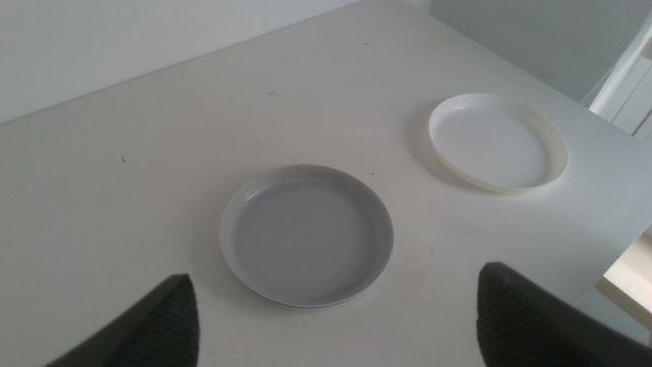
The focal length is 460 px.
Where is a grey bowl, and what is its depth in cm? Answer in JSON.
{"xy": [305, 234], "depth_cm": 50.0}
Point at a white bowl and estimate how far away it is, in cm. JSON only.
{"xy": [497, 142], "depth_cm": 63.7}
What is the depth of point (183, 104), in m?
0.644
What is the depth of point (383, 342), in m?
0.428
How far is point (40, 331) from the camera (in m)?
0.414
